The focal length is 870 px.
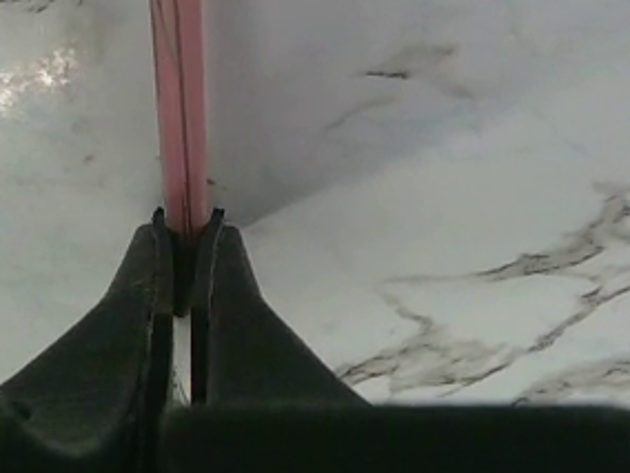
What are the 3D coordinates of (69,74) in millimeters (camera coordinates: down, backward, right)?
(-25, -133, -39)

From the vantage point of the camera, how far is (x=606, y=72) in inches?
5.58

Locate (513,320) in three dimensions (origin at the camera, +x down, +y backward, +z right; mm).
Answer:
(16, -177, 38)

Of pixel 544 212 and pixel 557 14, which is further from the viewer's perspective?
pixel 544 212

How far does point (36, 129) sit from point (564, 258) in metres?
0.098

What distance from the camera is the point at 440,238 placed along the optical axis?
0.531ft

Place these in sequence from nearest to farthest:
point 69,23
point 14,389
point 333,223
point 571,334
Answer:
1. point 14,389
2. point 69,23
3. point 333,223
4. point 571,334

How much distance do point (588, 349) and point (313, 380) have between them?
112mm

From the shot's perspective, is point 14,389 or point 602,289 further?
point 602,289

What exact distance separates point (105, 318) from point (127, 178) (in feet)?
0.160

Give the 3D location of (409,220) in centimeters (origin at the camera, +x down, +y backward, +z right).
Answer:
(-0.3, -15.8, 1.6)

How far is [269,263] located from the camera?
6.38 inches

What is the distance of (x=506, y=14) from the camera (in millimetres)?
133

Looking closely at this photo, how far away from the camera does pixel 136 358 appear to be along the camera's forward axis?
9.2cm

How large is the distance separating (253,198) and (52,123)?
3.7 cm

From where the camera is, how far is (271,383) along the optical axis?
0.085 metres

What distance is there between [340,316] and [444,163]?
0.039 metres

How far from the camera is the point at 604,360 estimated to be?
0.187 metres

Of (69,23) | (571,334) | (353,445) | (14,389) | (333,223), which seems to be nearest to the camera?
(353,445)

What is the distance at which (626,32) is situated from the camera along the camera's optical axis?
13.7cm

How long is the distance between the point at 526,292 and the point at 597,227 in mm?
19

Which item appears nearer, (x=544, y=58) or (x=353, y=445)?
(x=353, y=445)

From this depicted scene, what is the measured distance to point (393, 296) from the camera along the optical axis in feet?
0.558
